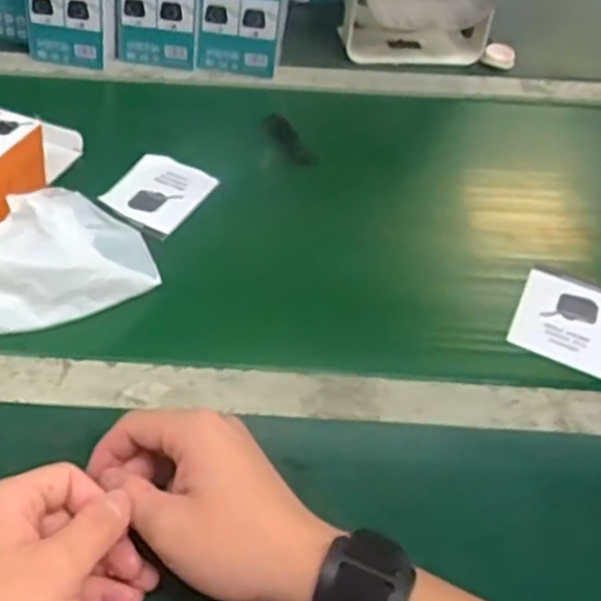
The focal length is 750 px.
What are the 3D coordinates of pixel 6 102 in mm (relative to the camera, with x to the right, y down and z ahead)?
(-336, -227, 801)

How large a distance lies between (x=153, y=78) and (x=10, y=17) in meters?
0.186

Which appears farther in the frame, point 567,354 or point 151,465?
point 567,354

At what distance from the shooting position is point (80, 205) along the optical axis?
0.561 metres

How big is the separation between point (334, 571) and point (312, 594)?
14mm

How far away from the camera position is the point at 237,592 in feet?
1.104

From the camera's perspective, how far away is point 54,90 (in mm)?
796

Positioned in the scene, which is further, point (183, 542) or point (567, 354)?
point (567, 354)

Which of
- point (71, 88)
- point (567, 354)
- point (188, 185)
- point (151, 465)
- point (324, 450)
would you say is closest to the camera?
point (151, 465)

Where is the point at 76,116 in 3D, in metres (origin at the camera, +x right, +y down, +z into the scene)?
(-0.255, -0.211, 0.813)

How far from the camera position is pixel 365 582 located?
0.324 m

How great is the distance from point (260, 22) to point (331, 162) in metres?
0.165

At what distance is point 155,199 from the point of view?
2.038 feet

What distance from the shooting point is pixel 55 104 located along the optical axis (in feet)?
2.641

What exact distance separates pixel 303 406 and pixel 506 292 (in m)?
0.209

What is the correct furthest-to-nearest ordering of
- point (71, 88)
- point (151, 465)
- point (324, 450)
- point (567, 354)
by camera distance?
point (71, 88)
point (567, 354)
point (324, 450)
point (151, 465)

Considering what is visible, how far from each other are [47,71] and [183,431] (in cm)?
57.8

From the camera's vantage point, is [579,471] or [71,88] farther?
[71,88]

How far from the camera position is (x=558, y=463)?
0.455 metres

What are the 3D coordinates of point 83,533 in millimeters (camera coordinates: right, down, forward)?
(-92, 98, 316)

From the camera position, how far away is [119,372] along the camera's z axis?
1.538 feet

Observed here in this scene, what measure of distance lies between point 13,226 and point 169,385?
6.73 inches

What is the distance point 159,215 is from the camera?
60.4cm
